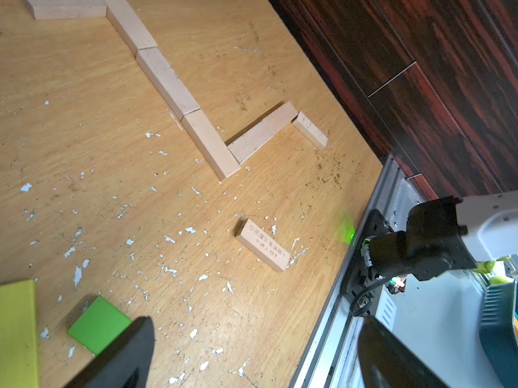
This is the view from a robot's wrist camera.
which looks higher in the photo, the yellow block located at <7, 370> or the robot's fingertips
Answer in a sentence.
In the photo, the robot's fingertips appear higher than the yellow block located at <7, 370>.
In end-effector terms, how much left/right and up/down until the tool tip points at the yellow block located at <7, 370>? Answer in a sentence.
15.8 cm to the left and 7.9 cm down should do it.
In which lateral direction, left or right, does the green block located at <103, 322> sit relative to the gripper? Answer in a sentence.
It's left for the green block located at <103, 322>.
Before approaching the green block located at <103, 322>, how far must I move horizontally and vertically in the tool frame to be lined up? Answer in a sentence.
The alignment correction needed for the green block located at <103, 322> in the tool frame is 11.6 cm to the left and 8.4 cm down.
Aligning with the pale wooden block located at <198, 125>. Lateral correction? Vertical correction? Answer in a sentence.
6.5 cm to the left and 2.0 cm up should do it.
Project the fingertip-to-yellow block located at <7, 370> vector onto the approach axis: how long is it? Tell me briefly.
2.8 cm from the fingertips.
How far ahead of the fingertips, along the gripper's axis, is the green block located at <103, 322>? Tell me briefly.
Around 6.3 cm forward.
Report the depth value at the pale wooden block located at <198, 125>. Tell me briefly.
Depth: 30.4 cm.
